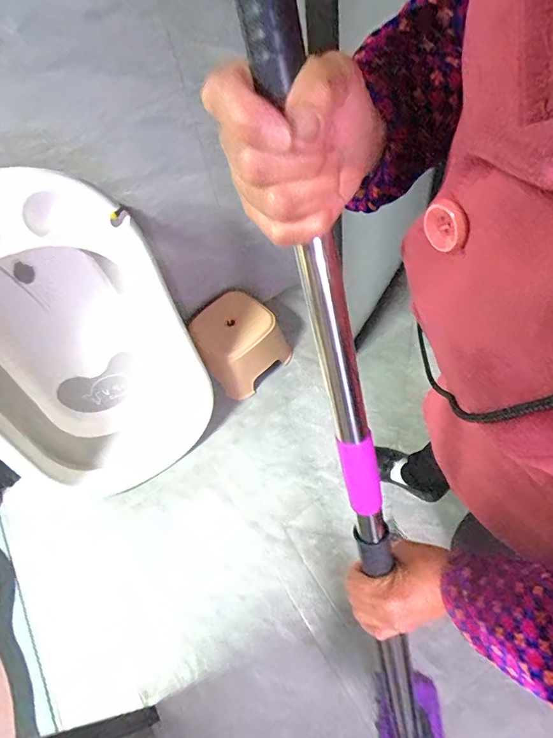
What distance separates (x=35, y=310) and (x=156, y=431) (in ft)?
1.654

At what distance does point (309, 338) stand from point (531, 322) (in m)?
1.309

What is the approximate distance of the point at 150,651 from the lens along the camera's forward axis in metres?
1.029

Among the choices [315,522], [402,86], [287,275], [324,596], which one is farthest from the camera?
[287,275]

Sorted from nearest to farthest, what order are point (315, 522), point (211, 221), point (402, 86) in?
point (402, 86)
point (315, 522)
point (211, 221)

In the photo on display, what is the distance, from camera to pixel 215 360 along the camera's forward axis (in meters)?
1.393

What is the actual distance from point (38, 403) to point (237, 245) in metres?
0.749

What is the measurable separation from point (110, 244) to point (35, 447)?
0.616 metres

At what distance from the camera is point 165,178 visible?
114.5cm

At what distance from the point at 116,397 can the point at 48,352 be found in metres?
0.255

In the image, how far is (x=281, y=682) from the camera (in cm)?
100.2

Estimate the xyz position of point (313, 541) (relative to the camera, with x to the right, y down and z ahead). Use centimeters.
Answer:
(9.9, 45.7, 116.5)

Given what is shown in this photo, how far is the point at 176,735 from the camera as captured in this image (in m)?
0.953

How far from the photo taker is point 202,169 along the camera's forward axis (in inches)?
48.47

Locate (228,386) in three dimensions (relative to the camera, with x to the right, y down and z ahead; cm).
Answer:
(-15.5, 5.6, 141.5)

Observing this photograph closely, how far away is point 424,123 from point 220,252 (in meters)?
1.161

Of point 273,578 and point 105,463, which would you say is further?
point 105,463

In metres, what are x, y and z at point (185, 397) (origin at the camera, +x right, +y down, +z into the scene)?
(-0.285, 0.089, 1.376)

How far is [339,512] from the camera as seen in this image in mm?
1198

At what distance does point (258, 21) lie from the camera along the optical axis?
0.193 m

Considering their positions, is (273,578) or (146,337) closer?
(273,578)

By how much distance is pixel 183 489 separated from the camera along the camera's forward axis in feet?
4.122

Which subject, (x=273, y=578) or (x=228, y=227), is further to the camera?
(x=228, y=227)
